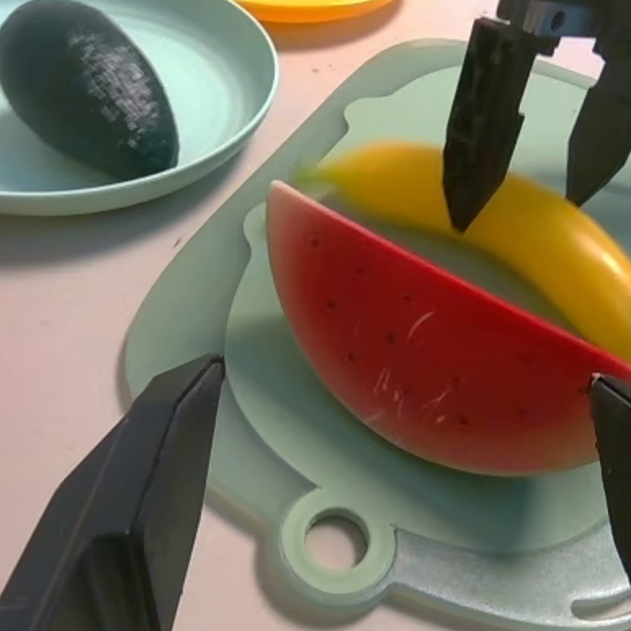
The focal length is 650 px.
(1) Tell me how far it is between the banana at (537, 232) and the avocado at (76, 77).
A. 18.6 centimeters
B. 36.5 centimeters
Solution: A
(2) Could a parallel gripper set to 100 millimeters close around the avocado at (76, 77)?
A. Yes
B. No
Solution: A
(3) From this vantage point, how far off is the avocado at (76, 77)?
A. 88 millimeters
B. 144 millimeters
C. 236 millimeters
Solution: C
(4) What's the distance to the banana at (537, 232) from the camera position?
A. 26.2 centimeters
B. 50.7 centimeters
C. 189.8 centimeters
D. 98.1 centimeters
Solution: A
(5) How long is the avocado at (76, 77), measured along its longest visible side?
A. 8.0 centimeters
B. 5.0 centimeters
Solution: A
